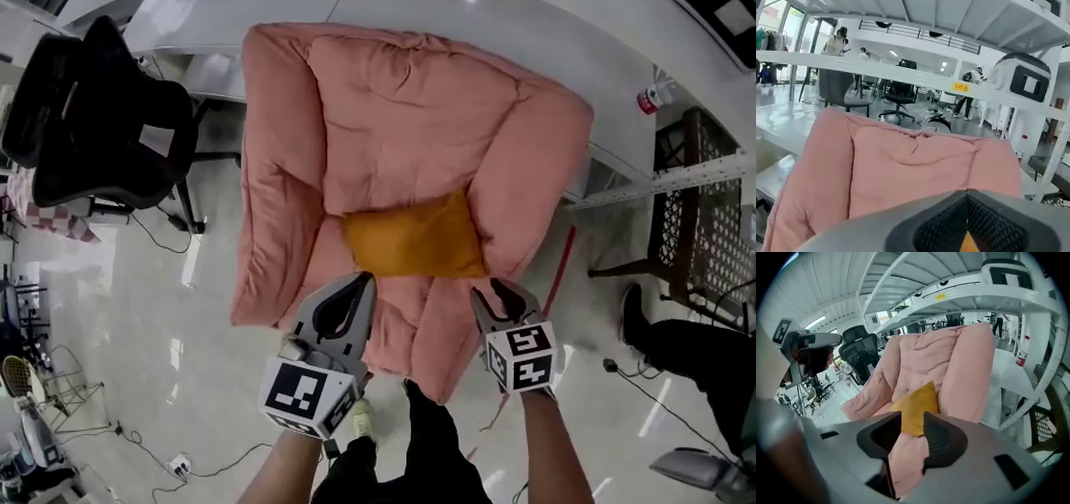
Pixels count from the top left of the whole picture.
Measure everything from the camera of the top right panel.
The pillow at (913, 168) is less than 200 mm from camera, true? No
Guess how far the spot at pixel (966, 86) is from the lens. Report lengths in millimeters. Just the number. 463
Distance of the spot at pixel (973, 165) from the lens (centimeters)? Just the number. 42.8
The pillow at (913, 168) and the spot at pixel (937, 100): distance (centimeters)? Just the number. 486.4
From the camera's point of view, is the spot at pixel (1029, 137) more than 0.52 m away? Yes
